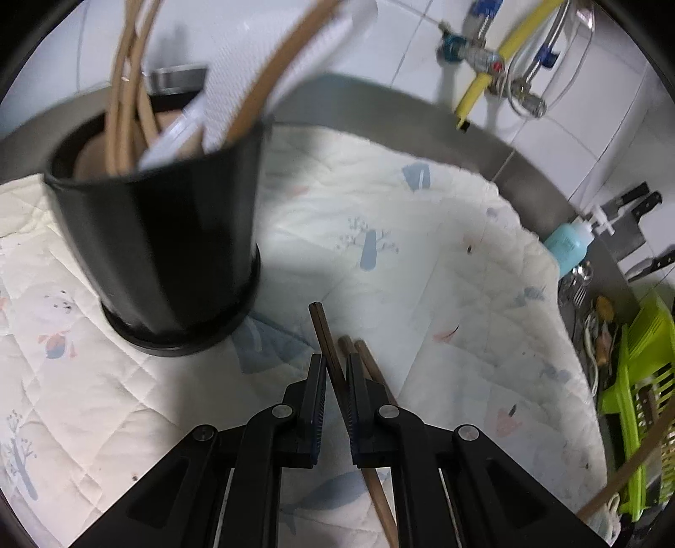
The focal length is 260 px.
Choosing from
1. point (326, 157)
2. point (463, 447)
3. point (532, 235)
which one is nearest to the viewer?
point (463, 447)

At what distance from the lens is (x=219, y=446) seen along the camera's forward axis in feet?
0.21

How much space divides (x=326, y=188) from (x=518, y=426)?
11.13 inches

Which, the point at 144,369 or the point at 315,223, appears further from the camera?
the point at 315,223

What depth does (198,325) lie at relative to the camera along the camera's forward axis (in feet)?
0.39

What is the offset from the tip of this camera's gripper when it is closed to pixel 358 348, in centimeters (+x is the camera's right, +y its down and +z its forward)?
(1.3, 0.0, 2.9)

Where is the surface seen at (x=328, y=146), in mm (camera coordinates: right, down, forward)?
(-10, -145, 229)

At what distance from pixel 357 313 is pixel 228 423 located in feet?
0.35

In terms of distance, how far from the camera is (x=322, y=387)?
10.0 cm

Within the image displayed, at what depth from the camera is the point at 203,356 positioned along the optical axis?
0.422 ft

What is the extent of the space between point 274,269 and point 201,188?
0.372 ft

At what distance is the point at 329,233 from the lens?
0.21m

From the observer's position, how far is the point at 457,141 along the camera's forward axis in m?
0.30

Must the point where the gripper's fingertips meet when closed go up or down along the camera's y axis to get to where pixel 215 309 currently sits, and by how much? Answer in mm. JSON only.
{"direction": "up", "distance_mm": 26}

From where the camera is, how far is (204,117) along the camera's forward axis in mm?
84

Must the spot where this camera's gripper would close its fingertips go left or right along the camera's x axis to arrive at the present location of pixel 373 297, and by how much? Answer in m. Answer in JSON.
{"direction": "right", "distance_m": 0.026}

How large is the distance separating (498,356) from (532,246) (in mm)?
221

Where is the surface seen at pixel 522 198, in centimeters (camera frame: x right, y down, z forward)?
(34.8, -17.8, 37.8)

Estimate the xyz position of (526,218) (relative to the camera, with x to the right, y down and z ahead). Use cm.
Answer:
(35.6, -14.0, 38.3)

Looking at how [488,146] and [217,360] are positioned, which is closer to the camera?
[217,360]

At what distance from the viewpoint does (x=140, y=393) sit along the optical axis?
104 millimetres

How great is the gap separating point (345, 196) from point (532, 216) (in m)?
0.38

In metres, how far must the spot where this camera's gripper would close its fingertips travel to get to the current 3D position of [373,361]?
0.04

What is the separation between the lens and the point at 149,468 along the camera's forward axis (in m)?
0.08

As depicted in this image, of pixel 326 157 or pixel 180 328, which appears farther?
pixel 326 157

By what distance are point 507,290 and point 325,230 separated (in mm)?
213

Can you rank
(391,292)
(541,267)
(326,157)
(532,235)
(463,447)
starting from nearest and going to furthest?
(463,447)
(391,292)
(326,157)
(541,267)
(532,235)
